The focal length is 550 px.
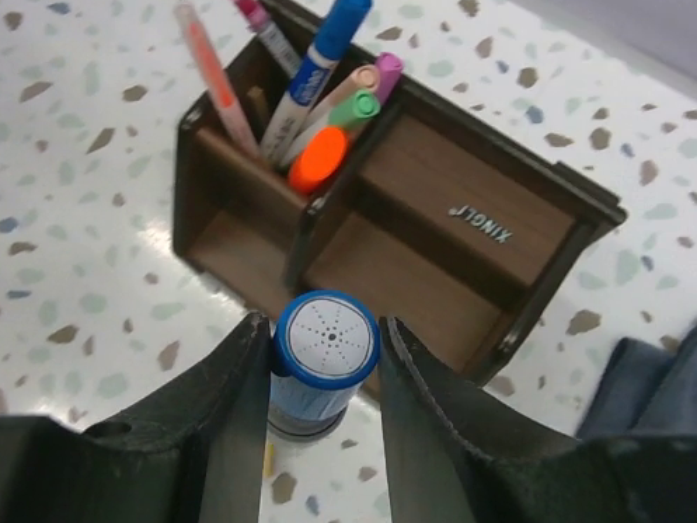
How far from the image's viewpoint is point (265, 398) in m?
0.131

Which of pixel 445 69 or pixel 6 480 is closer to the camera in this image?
pixel 6 480

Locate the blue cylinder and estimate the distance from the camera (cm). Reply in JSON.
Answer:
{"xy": [314, 411], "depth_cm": 15.0}

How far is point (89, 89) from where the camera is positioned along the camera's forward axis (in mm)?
419

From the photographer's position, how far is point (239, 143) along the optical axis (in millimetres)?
271

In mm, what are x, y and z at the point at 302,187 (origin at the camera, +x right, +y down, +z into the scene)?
(-21, -34, 250)

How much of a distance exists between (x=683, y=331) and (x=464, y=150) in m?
0.219

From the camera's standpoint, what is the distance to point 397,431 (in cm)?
11.4

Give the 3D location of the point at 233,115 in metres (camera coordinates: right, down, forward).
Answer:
(-0.053, -0.067, 0.253)

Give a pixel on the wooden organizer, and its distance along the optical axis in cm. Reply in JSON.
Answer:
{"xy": [459, 240], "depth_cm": 24.8}

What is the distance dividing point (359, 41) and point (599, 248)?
23.7 centimetres

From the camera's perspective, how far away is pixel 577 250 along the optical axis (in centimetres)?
24.0

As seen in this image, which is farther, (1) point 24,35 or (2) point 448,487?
(1) point 24,35

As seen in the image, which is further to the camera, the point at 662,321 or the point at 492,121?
the point at 492,121

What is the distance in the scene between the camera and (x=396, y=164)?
0.841 feet

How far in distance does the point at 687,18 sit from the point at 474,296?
289 mm

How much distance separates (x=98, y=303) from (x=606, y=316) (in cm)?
34.0

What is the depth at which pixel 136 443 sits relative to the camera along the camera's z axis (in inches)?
2.55

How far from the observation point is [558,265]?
0.781 feet
